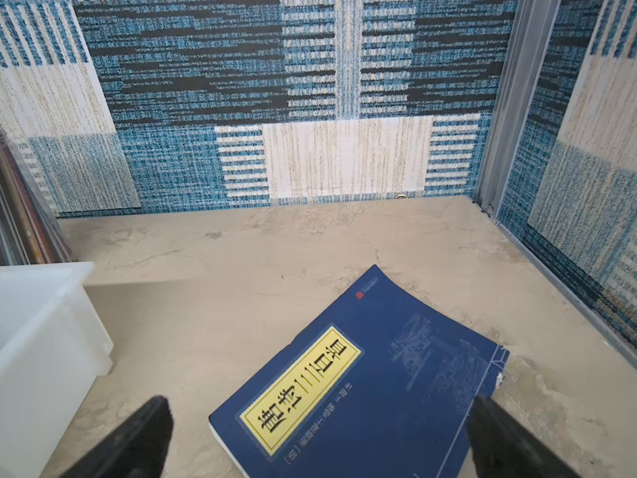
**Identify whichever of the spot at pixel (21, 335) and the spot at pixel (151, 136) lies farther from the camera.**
spot at pixel (151, 136)

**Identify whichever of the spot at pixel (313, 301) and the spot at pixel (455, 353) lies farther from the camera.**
spot at pixel (313, 301)

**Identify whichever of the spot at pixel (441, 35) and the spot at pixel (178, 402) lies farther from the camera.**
spot at pixel (441, 35)

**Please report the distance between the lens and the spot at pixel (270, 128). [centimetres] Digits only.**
45.7

